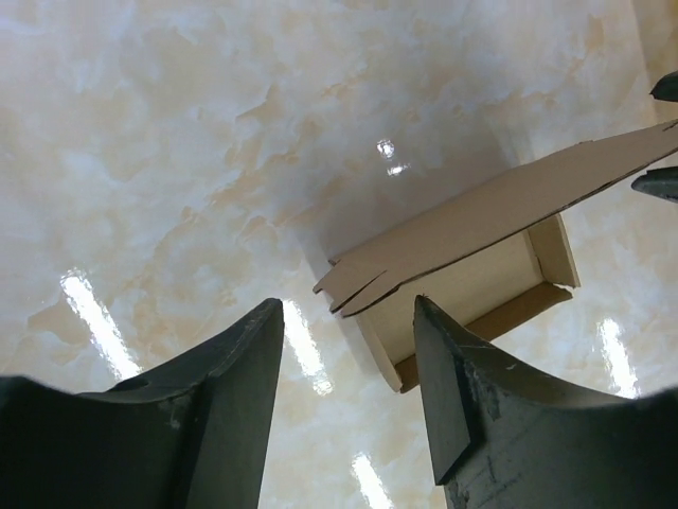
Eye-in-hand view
Estimate how far from the lens the spot at pixel (605, 407) is.

4 cm

How far off is the spot at pixel (486, 494) from the spot at pixel (539, 23)?

27 cm

What depth does the camera see the spot at pixel (486, 494) at?

7 cm

Please tell me the depth of the spot at pixel (238, 365) as seen from the camera.

9 cm

How far does the camera sit from the spot at pixel (298, 491)?

26 cm

depth from camera for the spot at pixel (244, 92)

22 cm

